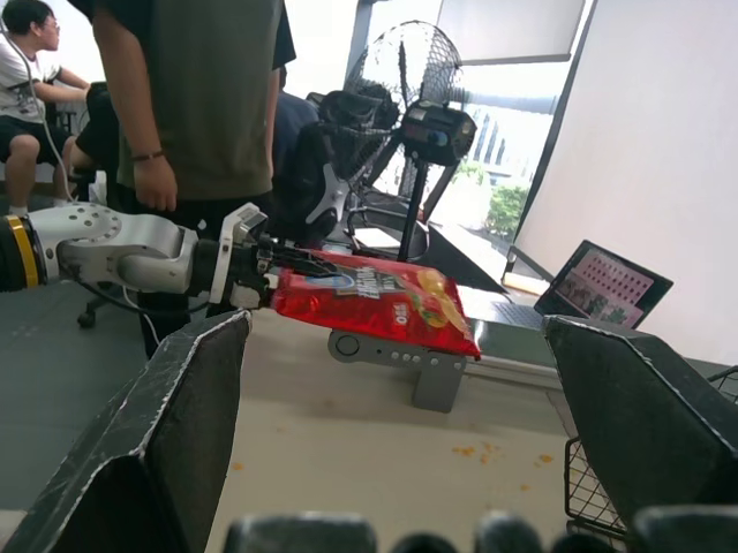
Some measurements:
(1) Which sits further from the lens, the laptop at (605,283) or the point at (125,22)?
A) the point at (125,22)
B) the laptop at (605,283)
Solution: B
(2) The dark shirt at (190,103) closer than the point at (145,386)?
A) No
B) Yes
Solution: A
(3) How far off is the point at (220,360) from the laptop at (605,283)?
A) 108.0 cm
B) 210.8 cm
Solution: A
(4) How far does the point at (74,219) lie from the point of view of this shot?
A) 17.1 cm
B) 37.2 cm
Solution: B
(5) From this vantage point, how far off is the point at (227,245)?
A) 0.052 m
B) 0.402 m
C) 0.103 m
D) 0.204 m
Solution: B
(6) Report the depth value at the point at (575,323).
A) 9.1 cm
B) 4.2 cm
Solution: A
